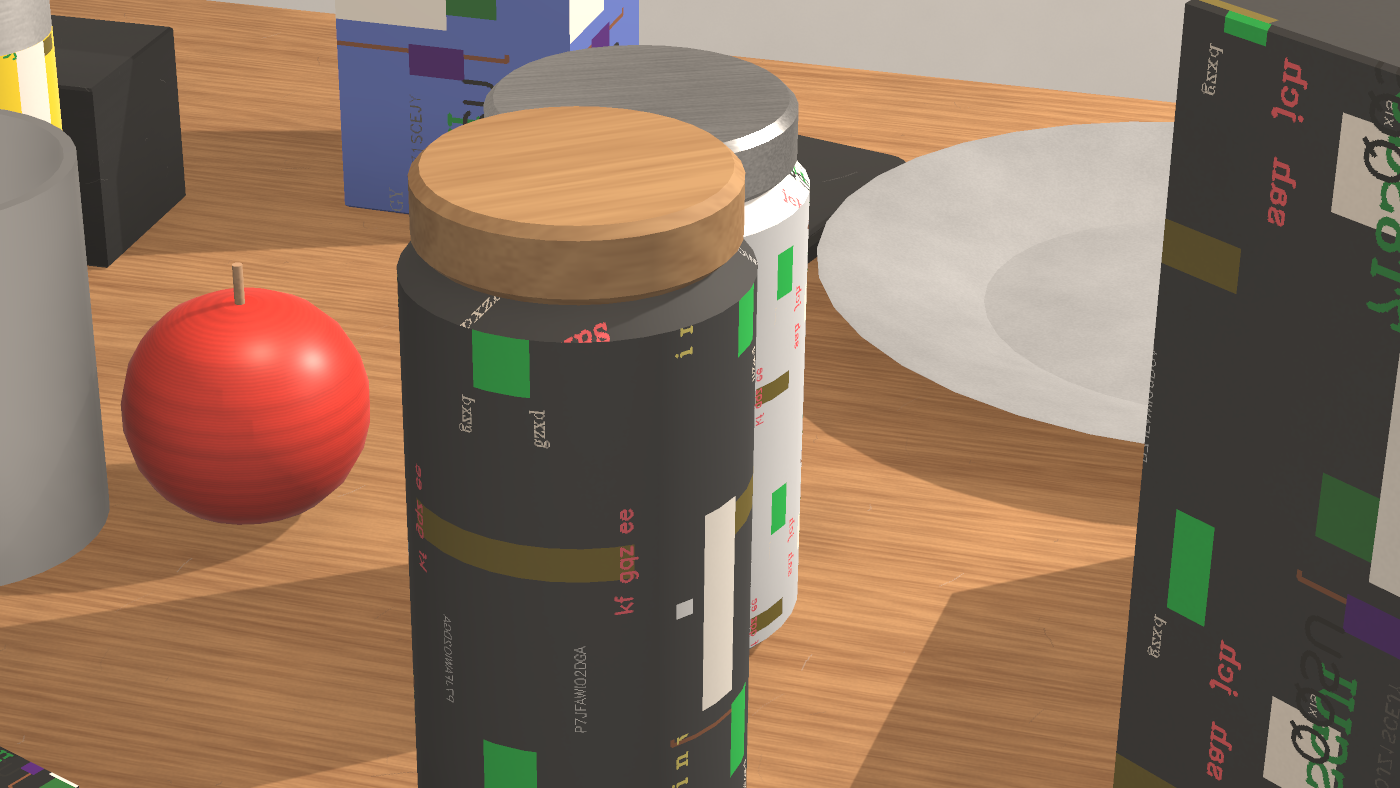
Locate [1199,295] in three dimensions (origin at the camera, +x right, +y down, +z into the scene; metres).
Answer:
(0.076, -0.015, 0.431)

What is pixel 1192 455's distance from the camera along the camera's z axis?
0.44m

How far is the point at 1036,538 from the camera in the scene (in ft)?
2.30

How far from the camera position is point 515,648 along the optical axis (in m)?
0.52

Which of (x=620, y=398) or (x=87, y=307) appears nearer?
(x=620, y=398)

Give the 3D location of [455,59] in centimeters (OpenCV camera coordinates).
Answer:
(-7.3, -10.0, 84.8)

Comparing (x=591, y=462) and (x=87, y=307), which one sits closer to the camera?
(x=591, y=462)

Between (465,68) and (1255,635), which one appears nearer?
(1255,635)

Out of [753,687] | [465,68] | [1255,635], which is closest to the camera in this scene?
[1255,635]

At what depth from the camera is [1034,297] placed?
2.681ft

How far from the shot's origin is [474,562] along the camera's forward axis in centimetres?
51.7

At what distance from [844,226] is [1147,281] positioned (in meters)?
0.09

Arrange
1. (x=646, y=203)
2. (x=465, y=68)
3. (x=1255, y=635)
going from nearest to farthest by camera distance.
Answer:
(x=1255, y=635)
(x=646, y=203)
(x=465, y=68)

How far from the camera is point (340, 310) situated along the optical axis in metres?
0.81

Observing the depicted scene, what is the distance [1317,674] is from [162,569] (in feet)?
1.09

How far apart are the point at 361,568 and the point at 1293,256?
1.062ft

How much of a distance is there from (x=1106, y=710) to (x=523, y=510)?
18.1 centimetres

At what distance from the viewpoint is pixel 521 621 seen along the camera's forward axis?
1.700 ft

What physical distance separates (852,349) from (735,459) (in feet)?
0.91

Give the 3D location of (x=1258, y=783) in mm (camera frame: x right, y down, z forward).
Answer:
(89, 62, 452)

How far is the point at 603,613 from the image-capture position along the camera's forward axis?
1.695 ft

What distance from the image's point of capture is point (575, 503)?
0.51m
